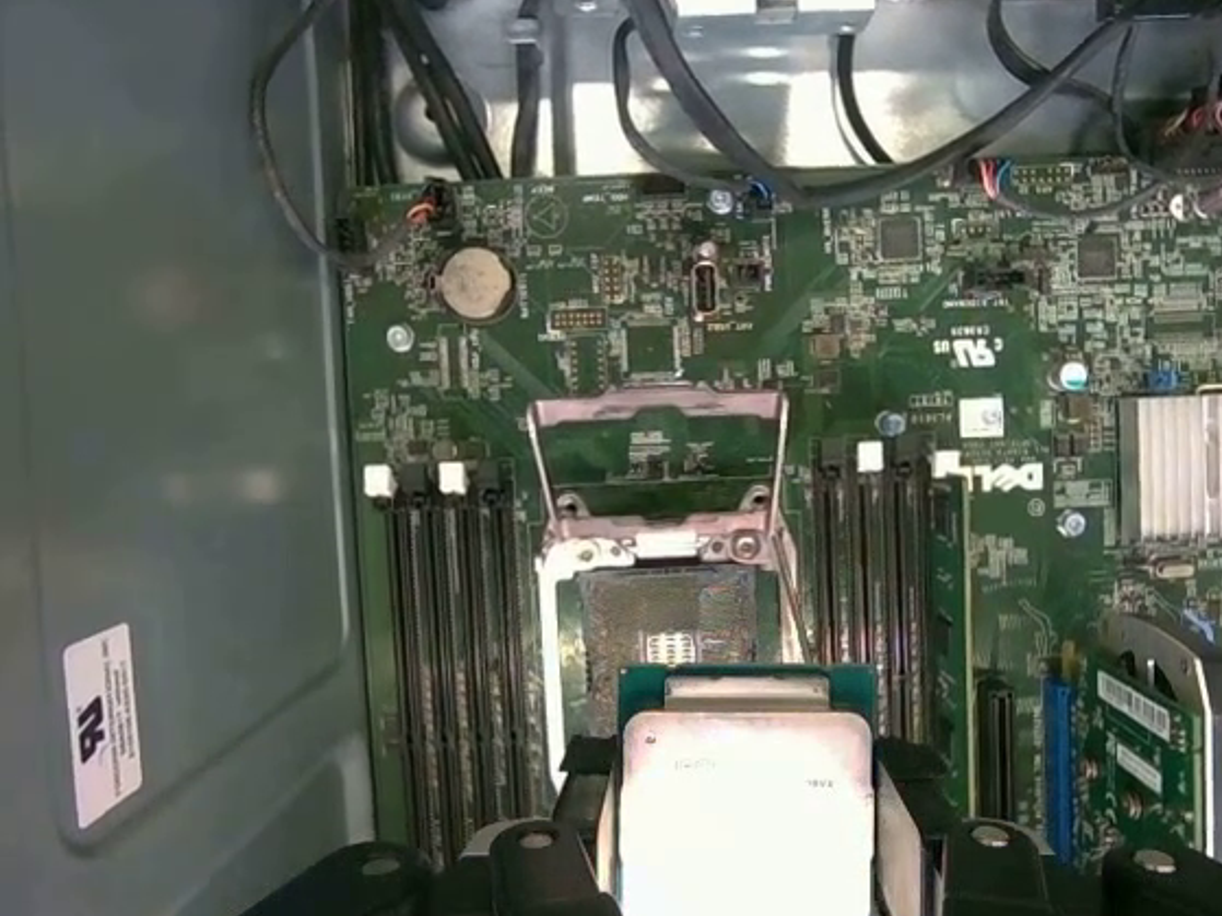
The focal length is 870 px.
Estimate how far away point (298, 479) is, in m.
0.225
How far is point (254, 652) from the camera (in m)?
0.198
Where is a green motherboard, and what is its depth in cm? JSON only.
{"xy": [949, 346], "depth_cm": 25.6}
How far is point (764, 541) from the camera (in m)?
0.250
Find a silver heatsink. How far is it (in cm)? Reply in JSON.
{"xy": [1203, 471], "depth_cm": 24.8}
